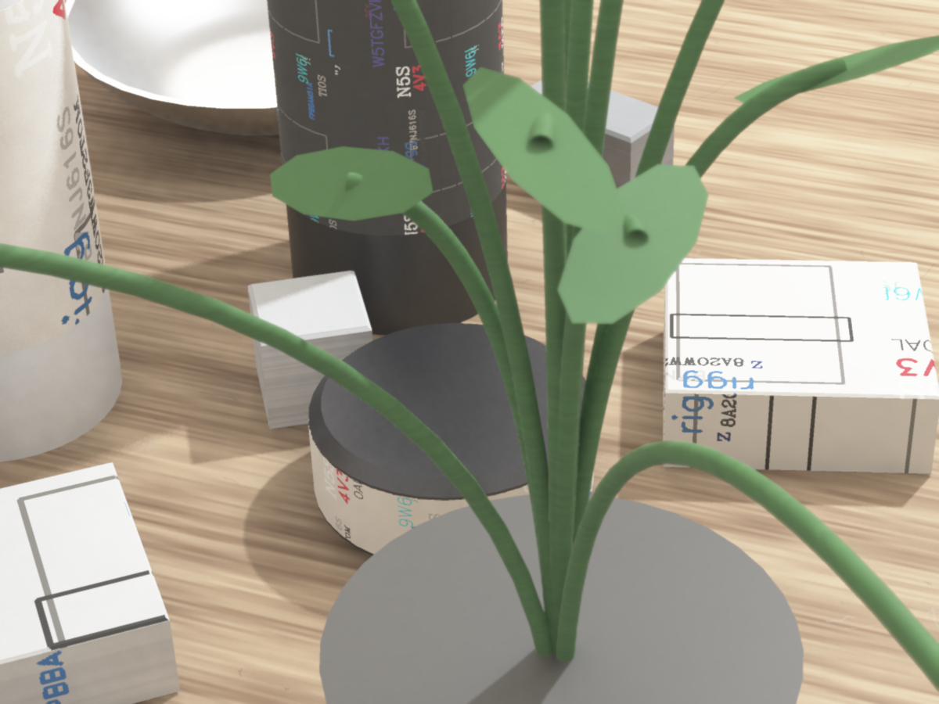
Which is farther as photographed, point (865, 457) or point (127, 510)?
point (865, 457)

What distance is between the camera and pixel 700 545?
0.476m

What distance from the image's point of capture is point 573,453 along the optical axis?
41.1 cm

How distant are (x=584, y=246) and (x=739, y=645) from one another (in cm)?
15.4

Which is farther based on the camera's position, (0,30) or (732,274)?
(732,274)

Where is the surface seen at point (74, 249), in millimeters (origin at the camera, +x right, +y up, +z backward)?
(-120, 31, -640)

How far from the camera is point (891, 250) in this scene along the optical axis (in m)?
0.746

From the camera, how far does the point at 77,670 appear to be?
1.829 feet

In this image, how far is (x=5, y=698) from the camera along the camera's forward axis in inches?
21.82

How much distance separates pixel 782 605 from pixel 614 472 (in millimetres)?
95

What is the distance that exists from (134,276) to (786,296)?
350 mm

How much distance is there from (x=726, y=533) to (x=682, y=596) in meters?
0.163

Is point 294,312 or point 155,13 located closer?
point 294,312

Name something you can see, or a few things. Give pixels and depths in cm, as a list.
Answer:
- cube [314, 319]: 65.9 cm

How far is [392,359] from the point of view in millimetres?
640

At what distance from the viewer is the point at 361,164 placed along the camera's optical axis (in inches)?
15.54

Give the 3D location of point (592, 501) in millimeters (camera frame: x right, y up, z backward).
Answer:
(23, -28, -398)

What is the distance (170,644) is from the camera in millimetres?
564
